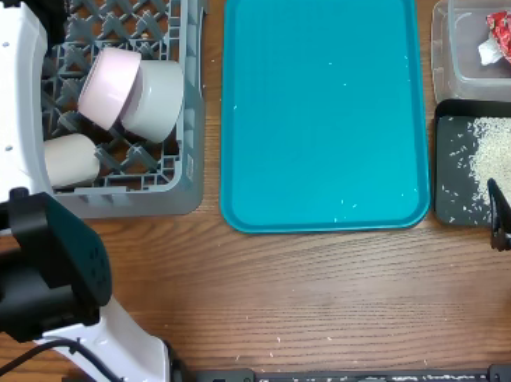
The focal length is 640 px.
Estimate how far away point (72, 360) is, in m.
0.56
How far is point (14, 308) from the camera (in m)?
0.47
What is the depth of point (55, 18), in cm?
62.2
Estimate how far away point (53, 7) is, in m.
0.58
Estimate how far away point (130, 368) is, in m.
0.61
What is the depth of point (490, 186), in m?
0.73
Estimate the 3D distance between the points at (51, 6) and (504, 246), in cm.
50.9
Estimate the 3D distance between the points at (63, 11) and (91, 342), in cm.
31.4
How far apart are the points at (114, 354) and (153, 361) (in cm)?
9.1
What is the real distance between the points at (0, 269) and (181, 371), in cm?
28.5
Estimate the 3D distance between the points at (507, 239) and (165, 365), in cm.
38.8
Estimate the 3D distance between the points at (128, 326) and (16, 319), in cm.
15.0
